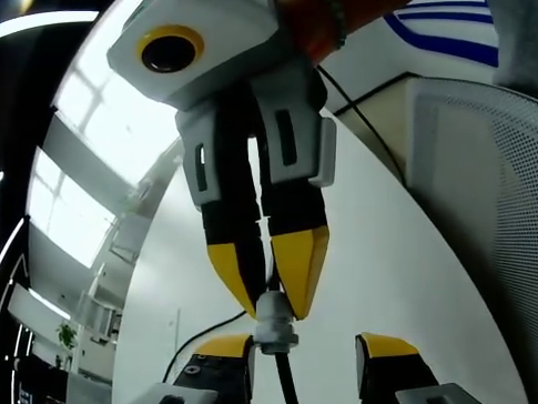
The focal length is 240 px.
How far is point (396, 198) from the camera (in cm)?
33.5
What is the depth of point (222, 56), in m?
0.07
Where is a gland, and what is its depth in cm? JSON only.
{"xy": [274, 322], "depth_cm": 10.8}
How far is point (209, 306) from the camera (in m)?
0.45
